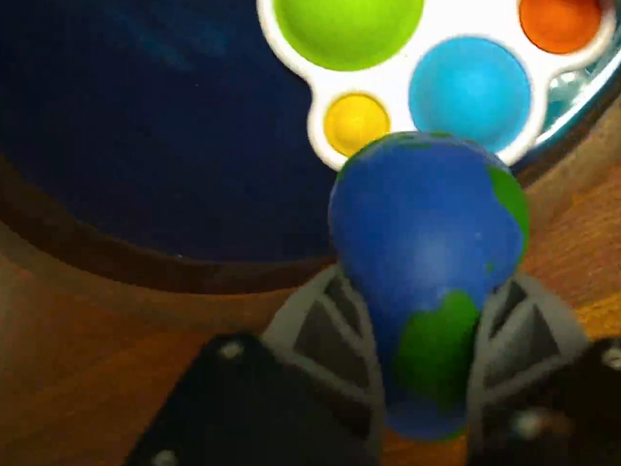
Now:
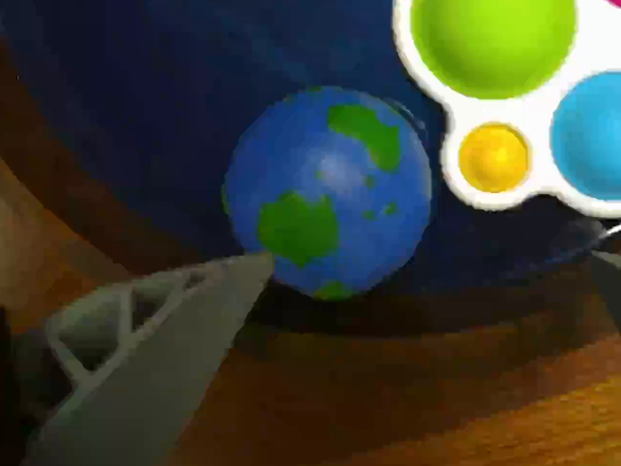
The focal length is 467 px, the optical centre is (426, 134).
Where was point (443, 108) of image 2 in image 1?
[307, 82]
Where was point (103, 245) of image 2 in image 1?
[12, 224]
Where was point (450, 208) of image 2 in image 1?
[320, 171]
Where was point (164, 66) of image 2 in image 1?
[67, 65]
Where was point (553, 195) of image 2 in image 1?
hidden
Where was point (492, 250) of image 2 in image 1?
hidden
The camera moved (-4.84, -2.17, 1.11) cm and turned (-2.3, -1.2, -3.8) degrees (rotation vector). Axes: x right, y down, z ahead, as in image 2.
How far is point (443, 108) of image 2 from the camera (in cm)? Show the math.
In image 1: (307, 82)
Lens distortion: small
Corrected for the turn = (307, 82) rotated by (2.3, 1.2, 3.8) degrees = (321, 56)
Parallax in x = 321 − 443 = -122 px
Pixels from centre = 321 − 426 = -105 px
Depth = (focal length × move right − pixels from centre × move ahead) / parallax = (467 × (-4.84) − (-105) × 1.11) / (-122) = (-2260.28 − (-116.55)) / (-122) = -2143.73 / (-122) = 17.6 cm
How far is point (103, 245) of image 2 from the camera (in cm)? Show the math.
In image 1: (12, 224)
Lens distortion: too large to triangulate
Depth by eye ≈ 15.8 cm
